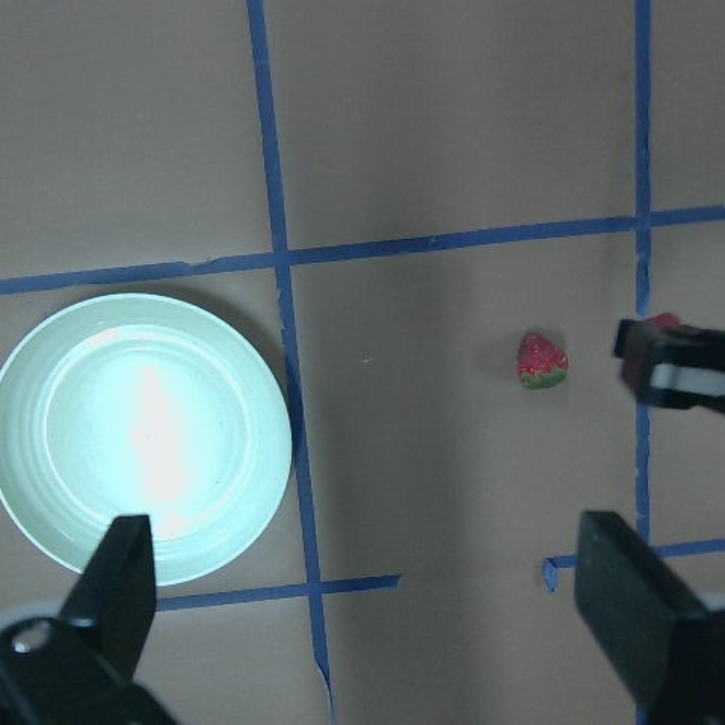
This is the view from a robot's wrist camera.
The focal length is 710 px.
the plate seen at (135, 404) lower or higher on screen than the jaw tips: Higher.
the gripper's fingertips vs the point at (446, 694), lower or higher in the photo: Higher.
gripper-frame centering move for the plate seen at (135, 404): Left: 13.6 cm; down: 5.4 cm.
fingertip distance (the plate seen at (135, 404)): 33.6 cm.
